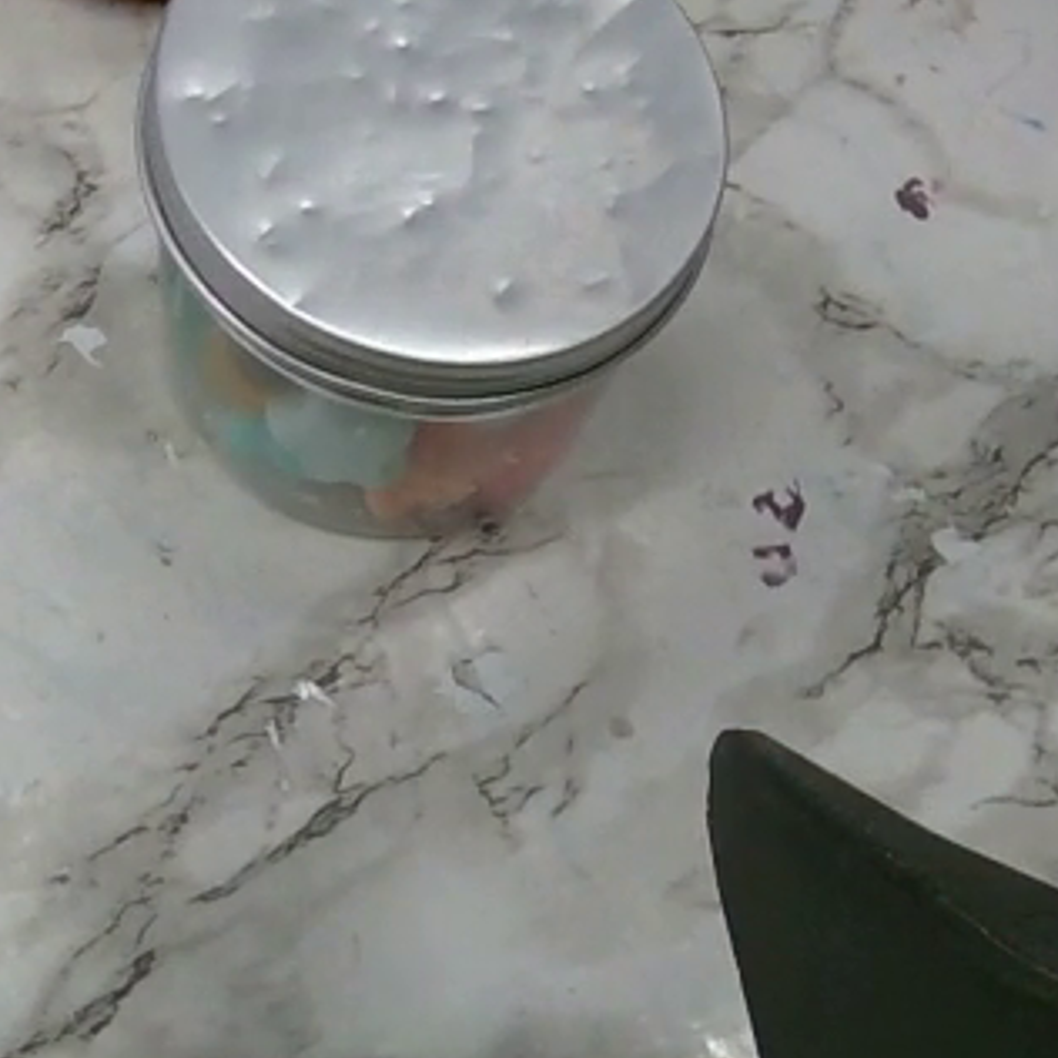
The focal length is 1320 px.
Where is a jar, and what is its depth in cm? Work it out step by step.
Position in the image: (436, 142)
Edges: (159, 243), (724, 152)
Apparent size = sqrt((724 - 159)^2 + (243 - 152)^2) = 572 px
True size ≈ 8.2 cm
Depth = focal length * true size / apparent size = 1320 * 8.2 / 572 = 18.9 cm
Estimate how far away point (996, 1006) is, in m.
0.082
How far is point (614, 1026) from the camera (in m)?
0.214
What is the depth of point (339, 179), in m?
0.179
